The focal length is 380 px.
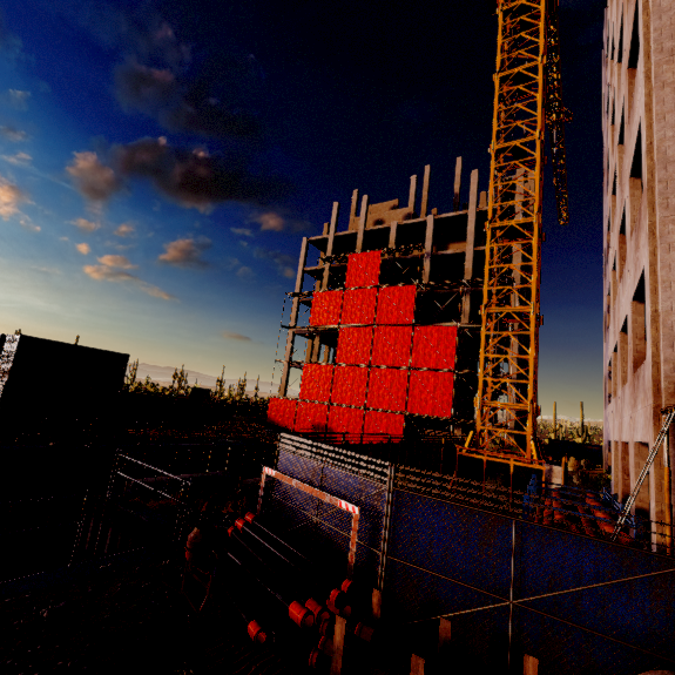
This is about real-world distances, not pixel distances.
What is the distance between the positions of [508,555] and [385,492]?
2.09 metres

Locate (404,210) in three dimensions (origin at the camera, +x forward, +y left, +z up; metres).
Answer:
(45.11, -7.94, 15.19)

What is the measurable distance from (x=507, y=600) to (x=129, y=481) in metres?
10.8

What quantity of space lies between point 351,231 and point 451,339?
60.9 ft

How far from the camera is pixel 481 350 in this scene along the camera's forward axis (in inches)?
805

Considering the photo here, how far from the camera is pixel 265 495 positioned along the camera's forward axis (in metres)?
12.6

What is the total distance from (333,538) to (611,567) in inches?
182

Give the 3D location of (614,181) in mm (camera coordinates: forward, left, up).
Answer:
(18325, -13120, 7433)

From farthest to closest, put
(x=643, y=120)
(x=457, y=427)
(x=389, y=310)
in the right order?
(x=389, y=310) > (x=457, y=427) > (x=643, y=120)

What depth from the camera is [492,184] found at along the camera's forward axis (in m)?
22.1

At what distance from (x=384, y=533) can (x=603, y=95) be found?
34.3 metres

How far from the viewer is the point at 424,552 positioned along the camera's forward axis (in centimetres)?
630

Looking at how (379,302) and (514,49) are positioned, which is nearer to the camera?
(514,49)

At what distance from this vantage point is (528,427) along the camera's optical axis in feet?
60.8

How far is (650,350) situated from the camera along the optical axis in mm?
8101

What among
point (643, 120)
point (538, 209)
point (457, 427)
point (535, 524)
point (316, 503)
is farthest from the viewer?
point (457, 427)

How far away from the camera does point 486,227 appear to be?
21.8 m

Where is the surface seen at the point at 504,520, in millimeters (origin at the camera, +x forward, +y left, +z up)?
(5821, -2521, -2771)

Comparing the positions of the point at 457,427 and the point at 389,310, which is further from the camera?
the point at 389,310

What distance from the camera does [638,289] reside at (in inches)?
410

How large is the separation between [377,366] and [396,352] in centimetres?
247

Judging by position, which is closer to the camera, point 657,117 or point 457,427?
point 657,117

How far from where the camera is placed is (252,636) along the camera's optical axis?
18.2ft
